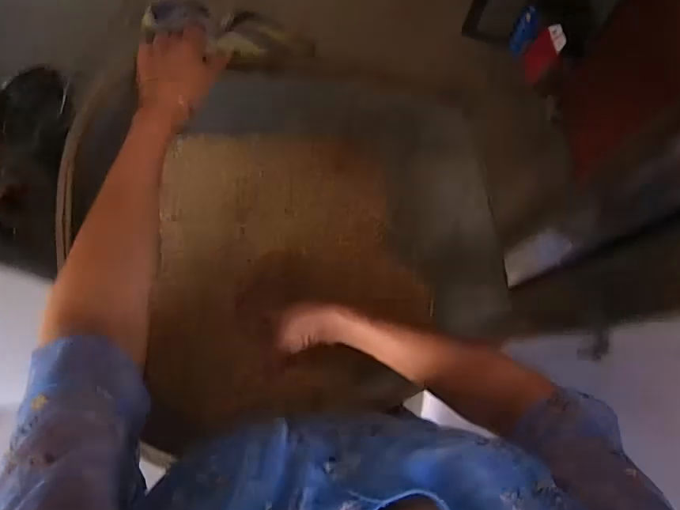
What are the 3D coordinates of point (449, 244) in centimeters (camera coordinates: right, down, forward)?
(13.9, -1.3, 60.9)

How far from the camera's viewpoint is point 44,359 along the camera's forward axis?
0.255 metres

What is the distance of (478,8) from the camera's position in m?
1.703

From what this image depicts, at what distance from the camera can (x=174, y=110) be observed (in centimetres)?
41.3

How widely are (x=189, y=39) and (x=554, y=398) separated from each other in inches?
18.73

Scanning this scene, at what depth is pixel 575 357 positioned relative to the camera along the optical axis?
0.540m

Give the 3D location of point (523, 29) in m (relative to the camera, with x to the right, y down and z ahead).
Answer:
(0.728, -0.867, 1.660)

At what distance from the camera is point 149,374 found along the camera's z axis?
532 mm

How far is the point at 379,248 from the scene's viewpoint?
613 mm

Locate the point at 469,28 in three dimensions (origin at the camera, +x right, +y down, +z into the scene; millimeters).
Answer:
(527, -886, 1732)

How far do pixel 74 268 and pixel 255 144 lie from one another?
38.2cm

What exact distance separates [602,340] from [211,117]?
23.43 inches

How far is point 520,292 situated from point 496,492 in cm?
39.7

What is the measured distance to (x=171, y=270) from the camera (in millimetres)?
608

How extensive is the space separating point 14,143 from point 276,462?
1555mm

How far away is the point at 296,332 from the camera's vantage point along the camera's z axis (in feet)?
1.639

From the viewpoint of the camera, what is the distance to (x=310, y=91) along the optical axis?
2.255 feet
